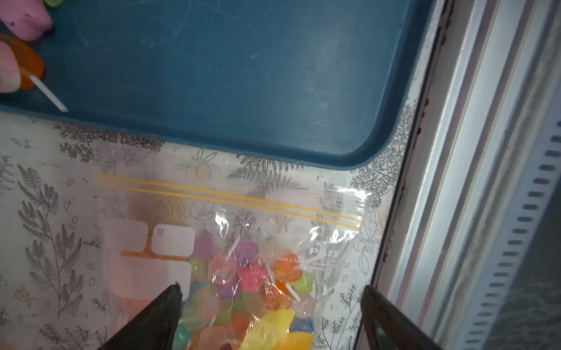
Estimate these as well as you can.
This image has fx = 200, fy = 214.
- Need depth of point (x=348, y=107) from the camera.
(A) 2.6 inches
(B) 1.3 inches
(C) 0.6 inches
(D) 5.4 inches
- (D) 5.4 inches
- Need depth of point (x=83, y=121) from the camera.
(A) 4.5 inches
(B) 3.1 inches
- (A) 4.5 inches
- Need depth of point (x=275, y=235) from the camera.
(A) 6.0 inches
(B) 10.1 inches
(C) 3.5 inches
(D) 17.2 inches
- (A) 6.0 inches
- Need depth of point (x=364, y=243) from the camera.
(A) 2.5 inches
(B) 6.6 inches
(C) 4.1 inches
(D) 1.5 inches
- (B) 6.6 inches
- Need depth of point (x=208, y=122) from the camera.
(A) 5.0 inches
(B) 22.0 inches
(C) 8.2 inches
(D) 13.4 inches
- (A) 5.0 inches
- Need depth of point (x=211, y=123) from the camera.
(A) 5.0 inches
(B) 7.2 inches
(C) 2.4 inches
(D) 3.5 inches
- (A) 5.0 inches
